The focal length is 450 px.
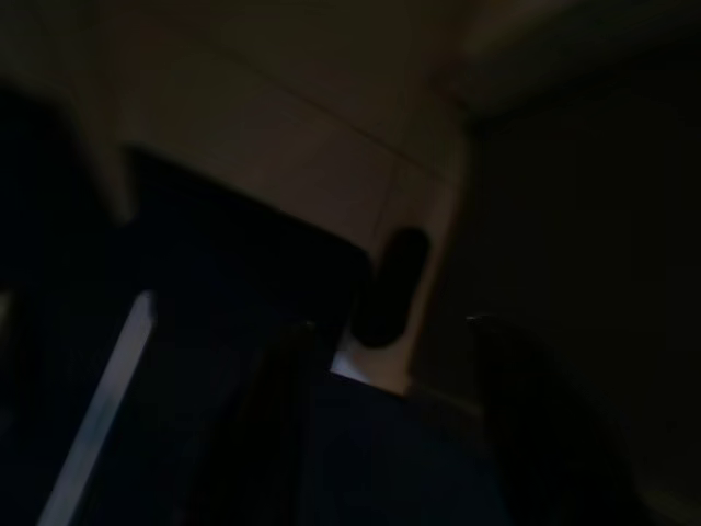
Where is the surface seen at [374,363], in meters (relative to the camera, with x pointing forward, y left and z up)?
(0.600, -0.031, -0.143)

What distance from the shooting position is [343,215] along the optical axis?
23.34 inches

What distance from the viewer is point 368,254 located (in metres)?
0.601

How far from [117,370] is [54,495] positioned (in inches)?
5.30

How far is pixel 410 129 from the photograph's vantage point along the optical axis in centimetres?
63.5

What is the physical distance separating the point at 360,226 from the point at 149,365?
1.016ft

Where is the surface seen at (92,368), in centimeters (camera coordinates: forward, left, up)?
(48.0, 28.2, -12.1)

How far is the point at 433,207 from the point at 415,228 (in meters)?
0.043

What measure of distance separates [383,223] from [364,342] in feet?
0.541

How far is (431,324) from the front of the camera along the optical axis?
608mm

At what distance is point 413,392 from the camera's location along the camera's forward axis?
0.599 meters

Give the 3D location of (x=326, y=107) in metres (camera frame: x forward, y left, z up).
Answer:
(0.592, 0.032, 0.200)

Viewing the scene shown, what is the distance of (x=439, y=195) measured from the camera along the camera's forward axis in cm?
64.7

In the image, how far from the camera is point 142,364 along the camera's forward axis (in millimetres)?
500

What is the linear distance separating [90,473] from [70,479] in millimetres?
18

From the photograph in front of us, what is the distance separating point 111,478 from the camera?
0.479 m

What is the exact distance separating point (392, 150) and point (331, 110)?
102mm

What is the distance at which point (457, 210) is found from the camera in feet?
2.113
